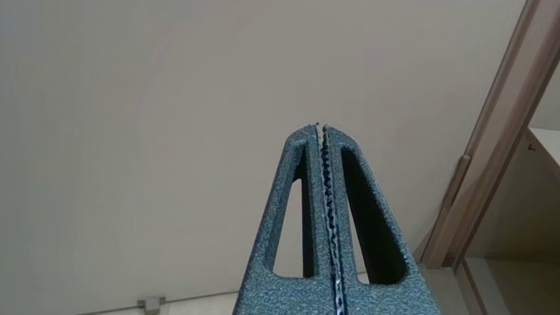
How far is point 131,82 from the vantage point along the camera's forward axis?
60.5cm

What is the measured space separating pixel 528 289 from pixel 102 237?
2.725ft

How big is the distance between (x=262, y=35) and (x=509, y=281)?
73.1cm

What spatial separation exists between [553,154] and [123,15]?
25.46 inches

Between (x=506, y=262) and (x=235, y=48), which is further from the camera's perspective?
(x=506, y=262)

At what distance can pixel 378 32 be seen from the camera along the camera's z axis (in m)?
0.643

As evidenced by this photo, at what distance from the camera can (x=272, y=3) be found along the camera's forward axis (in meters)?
0.588

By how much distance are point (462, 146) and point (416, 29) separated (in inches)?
10.29

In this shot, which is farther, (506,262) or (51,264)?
(506,262)

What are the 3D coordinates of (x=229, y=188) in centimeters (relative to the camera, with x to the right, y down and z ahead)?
(-8.3, 5.0, 74.8)

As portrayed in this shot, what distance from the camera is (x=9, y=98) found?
577 millimetres

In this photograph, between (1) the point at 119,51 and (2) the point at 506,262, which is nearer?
(1) the point at 119,51

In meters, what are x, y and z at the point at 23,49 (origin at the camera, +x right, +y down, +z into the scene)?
(-0.311, -0.131, 0.548)

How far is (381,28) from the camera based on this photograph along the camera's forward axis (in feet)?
2.097

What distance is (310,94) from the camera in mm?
679

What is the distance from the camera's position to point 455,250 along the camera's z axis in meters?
0.974

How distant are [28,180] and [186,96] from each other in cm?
25.9

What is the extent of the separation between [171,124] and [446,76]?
1.398ft

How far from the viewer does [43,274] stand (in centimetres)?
74.8

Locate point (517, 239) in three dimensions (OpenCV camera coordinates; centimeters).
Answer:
(49.2, 16.9, 93.9)

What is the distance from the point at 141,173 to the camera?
68.9 cm
